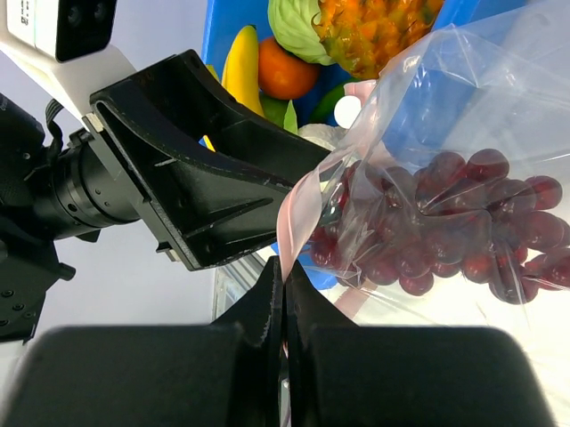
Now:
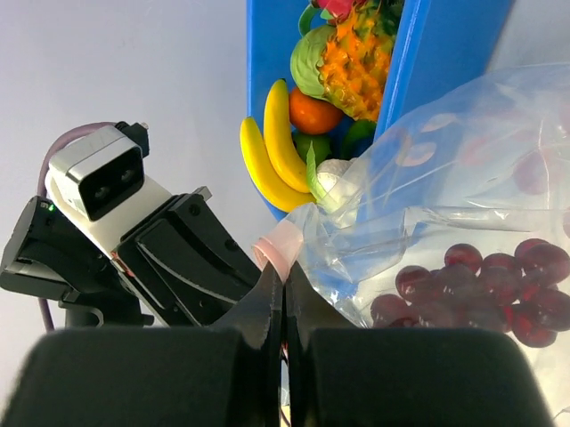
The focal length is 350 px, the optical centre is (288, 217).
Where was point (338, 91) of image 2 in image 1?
[344, 35]
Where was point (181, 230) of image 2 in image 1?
moved
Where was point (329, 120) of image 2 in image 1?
[304, 83]
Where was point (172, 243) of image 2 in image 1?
moved
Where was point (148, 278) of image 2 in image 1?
moved
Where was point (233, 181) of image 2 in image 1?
hidden
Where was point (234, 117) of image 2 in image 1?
hidden
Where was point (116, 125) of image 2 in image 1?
moved
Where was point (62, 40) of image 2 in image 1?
out of view
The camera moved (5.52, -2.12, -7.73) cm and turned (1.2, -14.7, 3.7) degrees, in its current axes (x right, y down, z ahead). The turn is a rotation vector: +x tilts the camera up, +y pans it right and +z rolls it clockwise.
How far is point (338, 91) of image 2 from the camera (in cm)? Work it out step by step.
In image 1: (344, 35)
Lens distortion: small
With the camera's turn undone = (344, 35) rotated by (-1.2, 14.7, -3.7) degrees = (428, 25)
Shift in x = 428 − 338 = 90 px
Pixels from centre = 428 − 288 = 140 px
Depth = (focal length × move right − pixels from centre × move ahead) ÷ shift = (350 × 5.52 − 140 × (-7.73)) ÷ 90 = (1932 − (-1082.2)) ÷ 90 = 3014.2 ÷ 90 = 33.5 cm
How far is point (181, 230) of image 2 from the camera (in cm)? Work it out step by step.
In image 1: it moved, so can't triangulate
Estimated depth ≈ 22.2 cm
